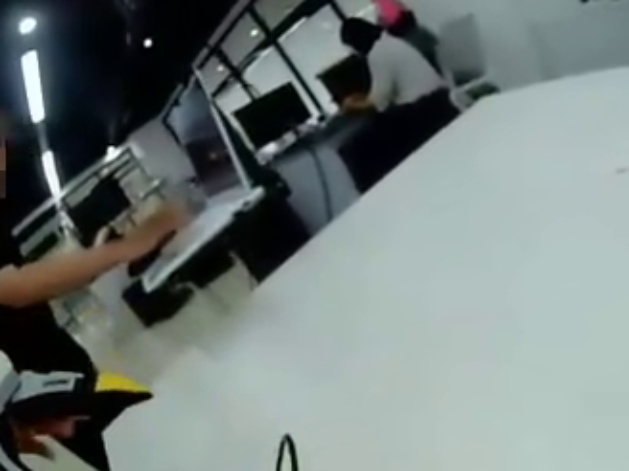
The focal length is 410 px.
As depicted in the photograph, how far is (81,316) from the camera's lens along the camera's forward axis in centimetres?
410.3

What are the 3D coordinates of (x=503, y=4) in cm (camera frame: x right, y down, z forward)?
(101.6, -129.2, 177.4)

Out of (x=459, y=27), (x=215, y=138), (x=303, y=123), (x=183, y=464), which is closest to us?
(x=183, y=464)

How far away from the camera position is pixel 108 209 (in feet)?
11.52

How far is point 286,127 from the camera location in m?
2.85

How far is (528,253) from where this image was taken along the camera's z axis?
13.19 inches

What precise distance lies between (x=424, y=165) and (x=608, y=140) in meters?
0.36

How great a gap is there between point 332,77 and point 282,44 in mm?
907

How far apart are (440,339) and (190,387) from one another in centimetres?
31.4

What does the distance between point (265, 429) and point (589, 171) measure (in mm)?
450

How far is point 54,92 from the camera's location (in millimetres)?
3313

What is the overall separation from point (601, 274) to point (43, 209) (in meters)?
5.71

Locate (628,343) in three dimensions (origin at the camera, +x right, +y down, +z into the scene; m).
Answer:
(0.199, 0.058, 0.192)

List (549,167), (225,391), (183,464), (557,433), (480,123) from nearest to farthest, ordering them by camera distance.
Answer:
1. (557,433)
2. (183,464)
3. (225,391)
4. (549,167)
5. (480,123)

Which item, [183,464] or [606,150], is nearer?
[183,464]

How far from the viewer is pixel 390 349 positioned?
326 millimetres

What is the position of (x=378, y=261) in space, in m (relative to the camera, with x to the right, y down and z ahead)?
(0.078, 0.031, 0.486)

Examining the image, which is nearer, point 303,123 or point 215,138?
point 215,138

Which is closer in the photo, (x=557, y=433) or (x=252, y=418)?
(x=557, y=433)

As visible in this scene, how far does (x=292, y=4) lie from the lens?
3567 millimetres

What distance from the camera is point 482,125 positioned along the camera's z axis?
79.0 centimetres

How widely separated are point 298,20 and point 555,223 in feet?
12.94

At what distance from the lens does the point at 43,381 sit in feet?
0.85
